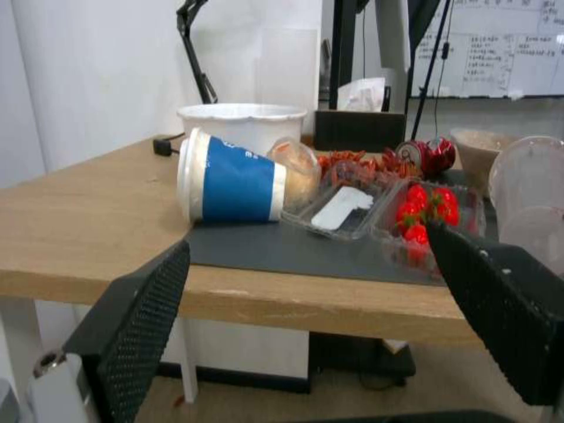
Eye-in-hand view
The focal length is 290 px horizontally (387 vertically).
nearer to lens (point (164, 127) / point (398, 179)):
Point (398, 179)
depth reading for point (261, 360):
105.2 cm
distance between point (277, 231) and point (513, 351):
26.0 cm
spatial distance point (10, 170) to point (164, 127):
41.8 cm
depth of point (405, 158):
50.8 cm
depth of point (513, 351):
7.4 cm
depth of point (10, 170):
78.2 cm
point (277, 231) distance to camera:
32.5 cm
